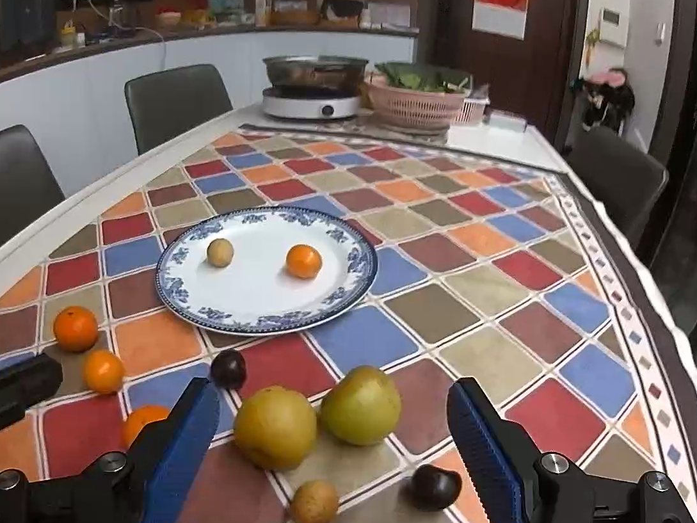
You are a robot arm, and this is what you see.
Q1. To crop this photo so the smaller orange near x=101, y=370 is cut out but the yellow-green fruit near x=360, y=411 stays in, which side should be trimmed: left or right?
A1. left

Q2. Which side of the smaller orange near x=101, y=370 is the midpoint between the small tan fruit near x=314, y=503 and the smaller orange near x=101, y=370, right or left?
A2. right

